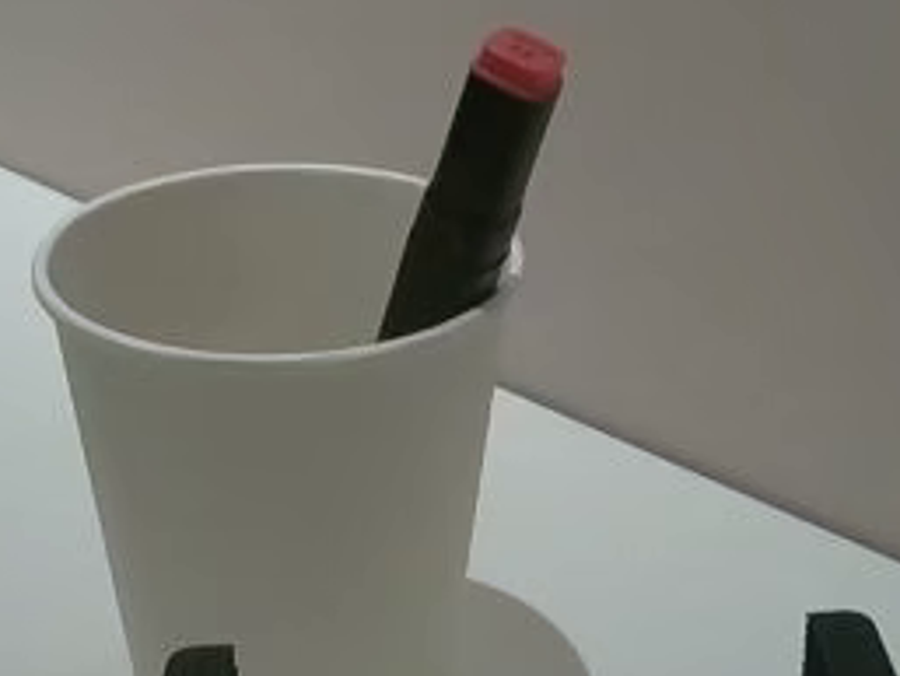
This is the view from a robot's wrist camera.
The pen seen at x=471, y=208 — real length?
approx. 2.1 inches
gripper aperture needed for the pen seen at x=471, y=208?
approx. 0.6 inches
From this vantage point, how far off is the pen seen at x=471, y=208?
approx. 8.7 inches
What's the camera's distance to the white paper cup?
approx. 8.8 inches
